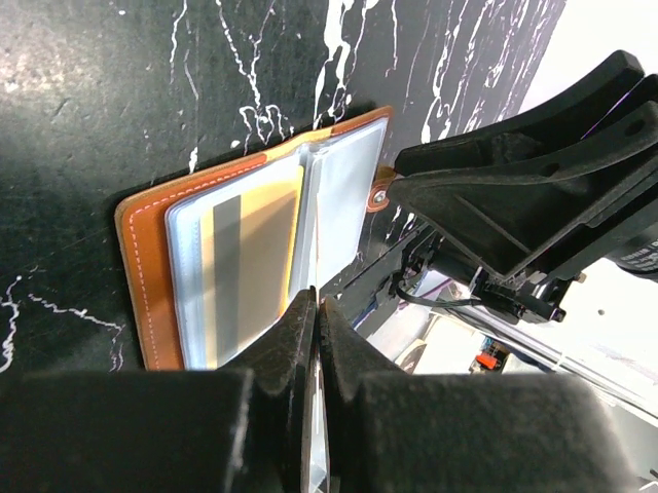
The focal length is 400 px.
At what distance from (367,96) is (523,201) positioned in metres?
0.093

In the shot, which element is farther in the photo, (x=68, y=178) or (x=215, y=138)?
(x=215, y=138)

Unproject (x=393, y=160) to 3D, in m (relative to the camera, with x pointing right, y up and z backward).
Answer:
(0.048, 0.059, -0.269)

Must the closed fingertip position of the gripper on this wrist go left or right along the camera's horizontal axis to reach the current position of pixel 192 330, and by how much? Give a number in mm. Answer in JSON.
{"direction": "left", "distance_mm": 47}

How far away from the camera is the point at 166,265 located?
130 mm

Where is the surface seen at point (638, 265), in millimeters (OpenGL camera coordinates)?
(161, -8, -203)

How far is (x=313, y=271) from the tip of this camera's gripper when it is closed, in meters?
0.065

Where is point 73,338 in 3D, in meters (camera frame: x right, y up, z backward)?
(-0.075, -0.027, -0.121)

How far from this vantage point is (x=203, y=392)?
33mm

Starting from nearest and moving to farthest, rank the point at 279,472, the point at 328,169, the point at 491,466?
the point at 491,466 → the point at 279,472 → the point at 328,169

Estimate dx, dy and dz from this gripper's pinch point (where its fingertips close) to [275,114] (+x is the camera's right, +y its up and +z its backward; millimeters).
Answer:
(-16, 69, -1)

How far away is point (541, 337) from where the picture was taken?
70.7 centimetres

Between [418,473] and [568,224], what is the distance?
189mm

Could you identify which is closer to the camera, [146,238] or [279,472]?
[279,472]

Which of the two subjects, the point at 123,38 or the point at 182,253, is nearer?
the point at 123,38

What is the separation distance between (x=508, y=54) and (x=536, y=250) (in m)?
0.285

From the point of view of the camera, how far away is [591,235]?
0.191 metres

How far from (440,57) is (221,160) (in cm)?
18.5

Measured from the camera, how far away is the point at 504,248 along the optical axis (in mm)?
215

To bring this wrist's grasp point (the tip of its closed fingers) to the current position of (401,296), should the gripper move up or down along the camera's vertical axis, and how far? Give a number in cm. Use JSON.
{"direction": "down", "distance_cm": 3.3}

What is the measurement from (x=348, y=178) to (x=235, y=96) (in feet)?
0.255

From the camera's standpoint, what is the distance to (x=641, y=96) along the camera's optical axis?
0.178 metres

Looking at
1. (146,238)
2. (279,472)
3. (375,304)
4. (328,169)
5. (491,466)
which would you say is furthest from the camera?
(375,304)

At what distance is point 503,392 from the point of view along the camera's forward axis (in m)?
0.033

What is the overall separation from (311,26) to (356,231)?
4.73 inches

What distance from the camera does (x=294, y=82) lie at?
0.494 ft

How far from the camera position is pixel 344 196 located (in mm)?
202
